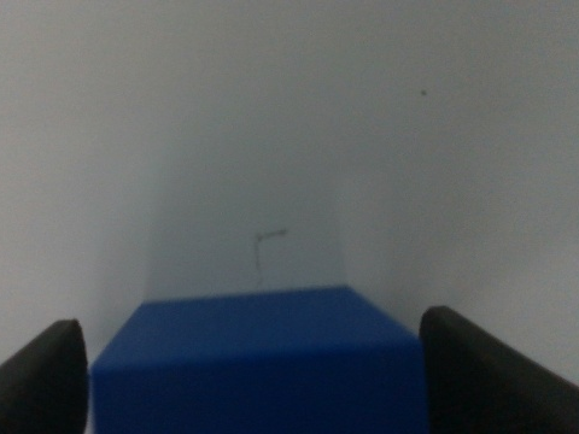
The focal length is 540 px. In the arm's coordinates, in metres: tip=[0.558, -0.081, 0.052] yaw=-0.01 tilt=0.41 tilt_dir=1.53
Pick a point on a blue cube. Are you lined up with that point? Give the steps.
Blue cube: at (257, 361)
Going straight down, the gripper lands at: (261, 350)
Gap right in the picture ≈ -0.002 m
Gap up in the picture ≈ 0.002 m
Picture right, in the arm's axes = (cos(yaw), sin(yaw)) = (cos(-0.01), sin(-0.01)) = (1.000, -0.010)
Picture up, in the arm's axes = (-sin(yaw), cos(yaw)) = (0.010, 1.000)
Move = gap right × picture right + gap up × picture up = -0.002 × (1.000, -0.010) + 0.002 × (0.010, 1.000) = (-0.002, 0.002) m
Goal = tip + move = (0.558, -0.081) + (-0.002, 0.002) = (0.556, -0.079) m
Distance to move = √((-0.002)² + 0.002²) = 0.003 m
Lined up (within 0.02 m)? 0.003 < 0.02, so yes
